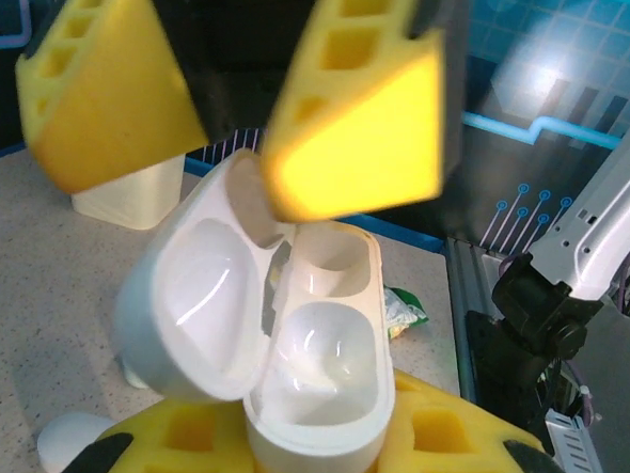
Pixel (45, 190) — depth in centimeters? Return JSON.
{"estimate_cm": 57.7}
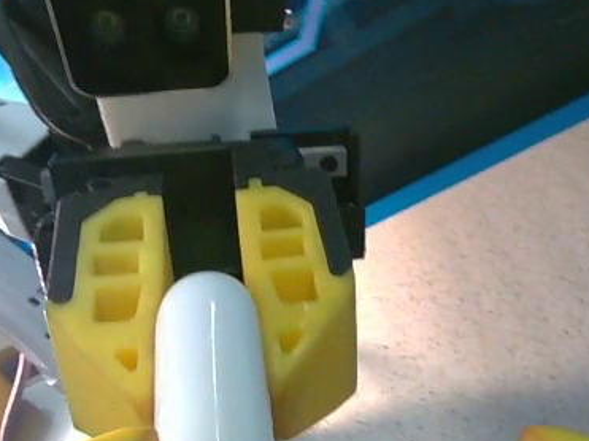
Pixel (157, 222) — depth in centimeters? Return JSON.
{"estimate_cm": 15.5}
